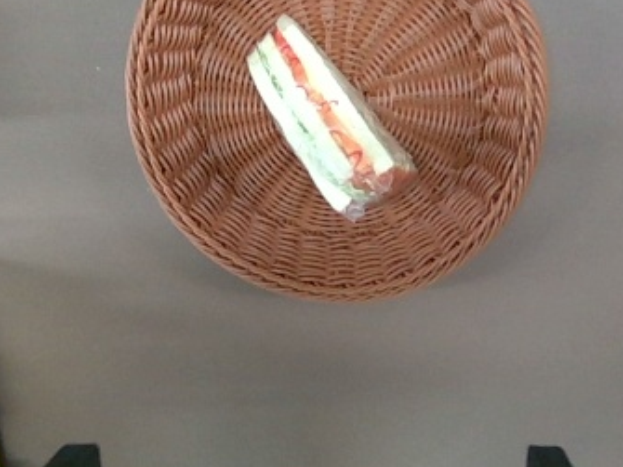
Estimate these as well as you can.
Let's figure out how wide the sandwich is. In centimetres, please. Leave out the unit. -> 6
Work out how far the sandwich is from the camera's viewpoint. In centimetres, please. Leave out the unit. -> 47
